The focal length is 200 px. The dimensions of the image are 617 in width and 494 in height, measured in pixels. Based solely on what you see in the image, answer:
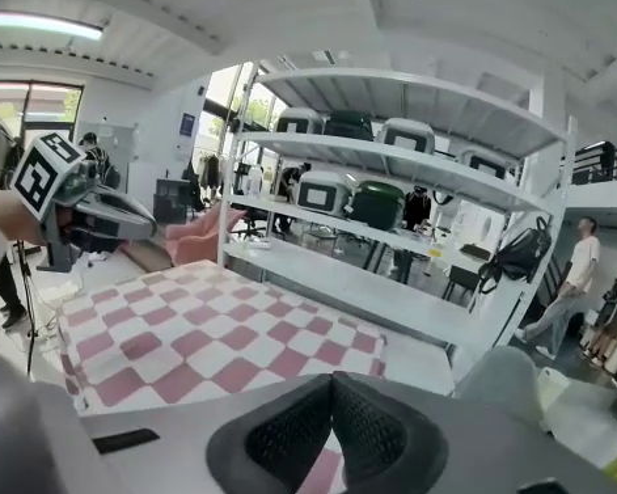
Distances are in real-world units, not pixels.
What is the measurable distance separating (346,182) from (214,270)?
2.853 feet

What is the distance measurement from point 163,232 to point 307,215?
3.06 m

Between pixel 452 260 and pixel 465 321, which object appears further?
pixel 465 321

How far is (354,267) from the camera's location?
64.16 inches

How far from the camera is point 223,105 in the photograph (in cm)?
450.1

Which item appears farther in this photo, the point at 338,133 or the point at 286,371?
the point at 338,133

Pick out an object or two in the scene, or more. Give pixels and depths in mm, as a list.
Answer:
- tablecloth (194, 336): 415 mm

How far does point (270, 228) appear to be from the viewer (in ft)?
6.50

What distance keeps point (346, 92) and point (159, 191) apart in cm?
378.3

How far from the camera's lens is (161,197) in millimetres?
3469

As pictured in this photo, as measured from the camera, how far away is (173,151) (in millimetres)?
3631

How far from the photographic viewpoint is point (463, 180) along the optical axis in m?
0.87

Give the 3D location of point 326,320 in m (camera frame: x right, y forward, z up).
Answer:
(0.054, 0.587, -0.228)

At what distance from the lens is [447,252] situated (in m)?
0.84

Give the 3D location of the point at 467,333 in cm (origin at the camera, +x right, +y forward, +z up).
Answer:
(97.9, 92.1, -51.8)

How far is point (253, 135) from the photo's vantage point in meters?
1.23

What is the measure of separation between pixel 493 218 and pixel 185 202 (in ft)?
21.01

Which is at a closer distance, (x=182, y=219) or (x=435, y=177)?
(x=435, y=177)
